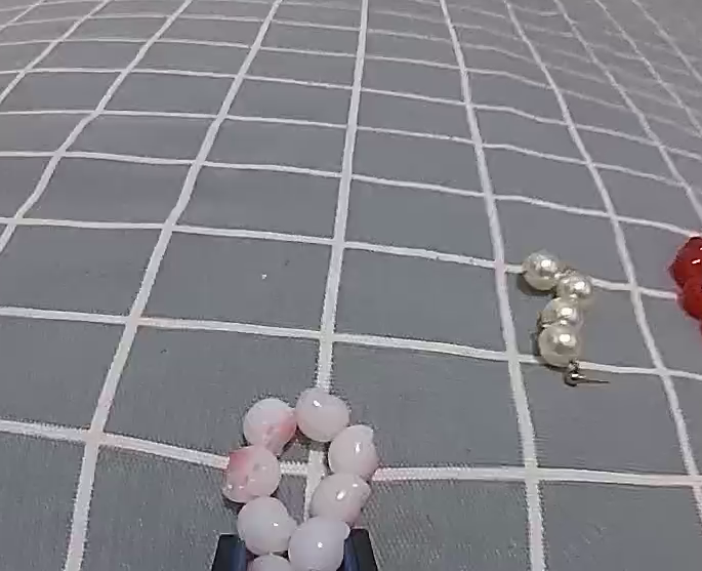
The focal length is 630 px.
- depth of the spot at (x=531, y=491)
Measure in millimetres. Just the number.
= 133
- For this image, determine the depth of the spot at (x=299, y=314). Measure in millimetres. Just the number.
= 162
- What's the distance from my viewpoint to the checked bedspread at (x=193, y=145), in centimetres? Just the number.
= 21.6
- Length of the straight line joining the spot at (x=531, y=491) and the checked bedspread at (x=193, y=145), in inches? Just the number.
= 6.3
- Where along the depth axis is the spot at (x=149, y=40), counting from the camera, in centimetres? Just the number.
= 28.6
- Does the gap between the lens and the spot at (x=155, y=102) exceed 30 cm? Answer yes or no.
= No.
